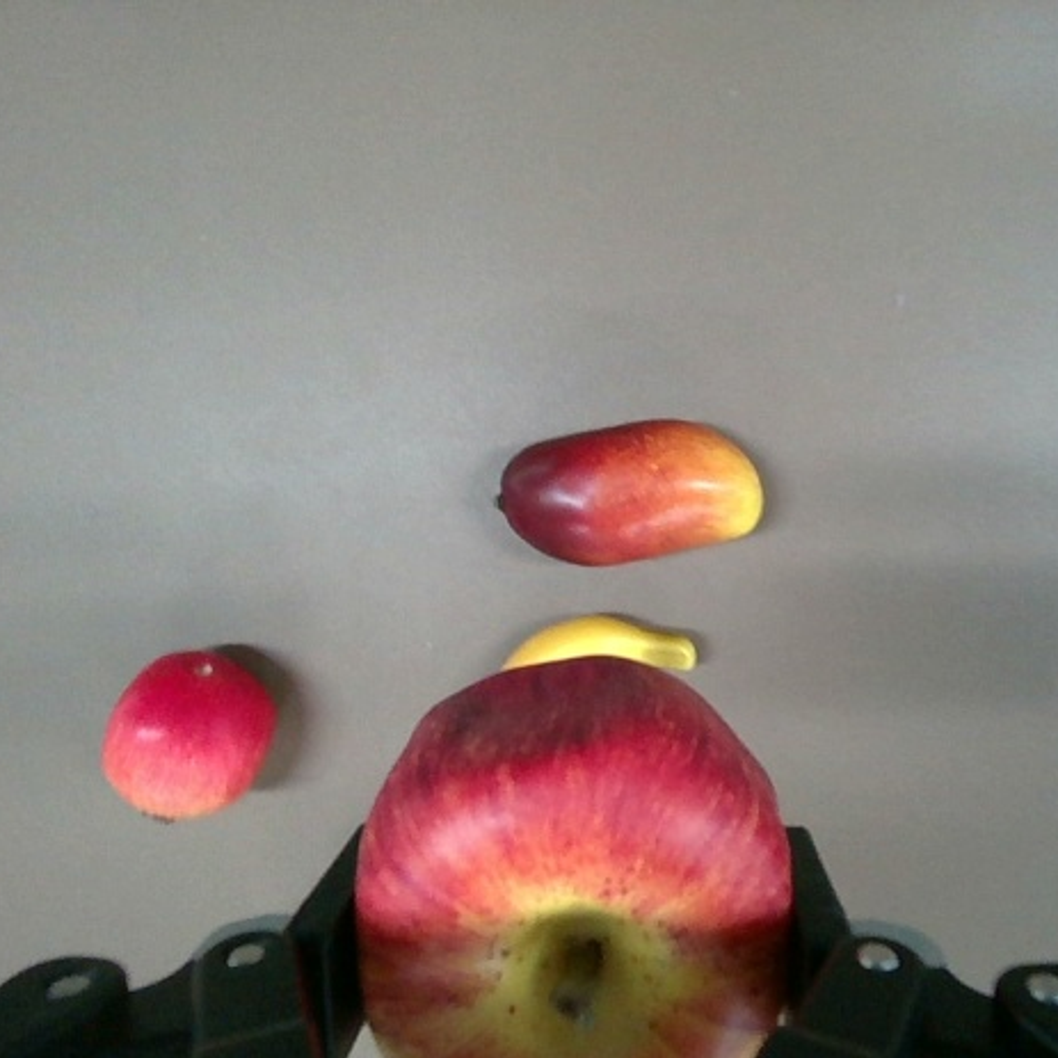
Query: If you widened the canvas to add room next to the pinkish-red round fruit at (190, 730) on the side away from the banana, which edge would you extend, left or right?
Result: Left.
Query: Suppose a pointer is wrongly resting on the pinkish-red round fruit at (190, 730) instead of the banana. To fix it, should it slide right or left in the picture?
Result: Right.
